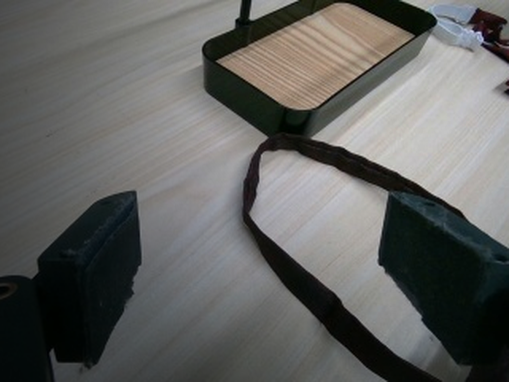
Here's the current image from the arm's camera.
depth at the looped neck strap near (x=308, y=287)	173 millimetres
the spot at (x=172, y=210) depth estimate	193 millimetres
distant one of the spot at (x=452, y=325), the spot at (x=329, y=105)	the spot at (x=329, y=105)
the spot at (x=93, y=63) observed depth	263 millimetres
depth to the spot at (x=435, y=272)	81 millimetres
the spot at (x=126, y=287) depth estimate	84 millimetres
